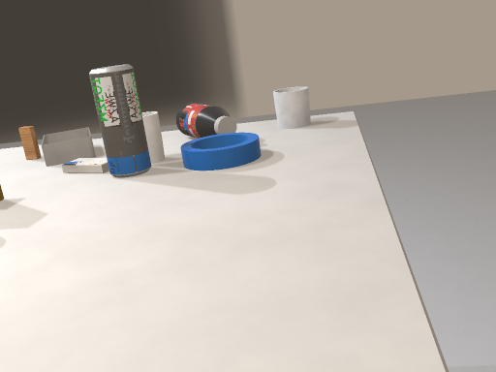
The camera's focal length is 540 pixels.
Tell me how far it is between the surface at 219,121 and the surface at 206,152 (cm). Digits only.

12

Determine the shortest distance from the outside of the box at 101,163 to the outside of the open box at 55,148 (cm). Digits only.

4

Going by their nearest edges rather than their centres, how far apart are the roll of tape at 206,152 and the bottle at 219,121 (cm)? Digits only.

2

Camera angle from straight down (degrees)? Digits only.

73

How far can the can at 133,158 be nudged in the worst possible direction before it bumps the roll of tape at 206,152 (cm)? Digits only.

4

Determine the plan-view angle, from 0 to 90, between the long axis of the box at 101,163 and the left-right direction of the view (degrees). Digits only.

26

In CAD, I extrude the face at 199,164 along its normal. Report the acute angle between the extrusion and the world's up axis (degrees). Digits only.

90

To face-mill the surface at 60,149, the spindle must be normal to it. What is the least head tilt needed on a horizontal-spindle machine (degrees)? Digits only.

0

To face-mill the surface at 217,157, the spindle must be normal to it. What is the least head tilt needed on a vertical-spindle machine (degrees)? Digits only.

90

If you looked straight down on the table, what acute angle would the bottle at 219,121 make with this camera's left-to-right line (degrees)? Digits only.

61

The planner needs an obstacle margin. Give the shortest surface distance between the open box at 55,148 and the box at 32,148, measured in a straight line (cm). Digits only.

1

